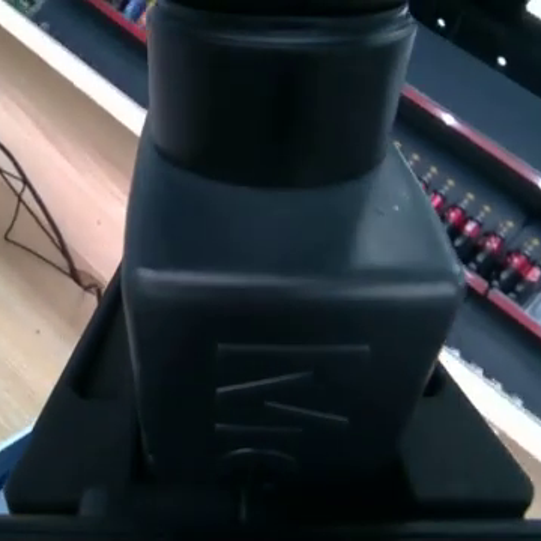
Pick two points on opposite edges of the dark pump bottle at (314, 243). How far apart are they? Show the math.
True span: about 3.8 cm
Opposite edges: (125, 242), (448, 244)
Apparent span = sqrt((448 - 125)^2 + (244 - 242)^2) = 323 px
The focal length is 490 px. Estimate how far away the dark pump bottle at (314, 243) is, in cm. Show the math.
Depth = focal length * true span / apparent span = 490 * 3.8 / 323 = 5.8 cm
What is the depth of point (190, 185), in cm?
6.1
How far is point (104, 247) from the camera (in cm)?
54.1
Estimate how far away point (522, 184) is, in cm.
267.1
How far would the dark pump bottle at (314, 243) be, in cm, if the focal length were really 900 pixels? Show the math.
Depth = focal length * true span / apparent span = 900 * 3.8 / 323 = 10.6 cm
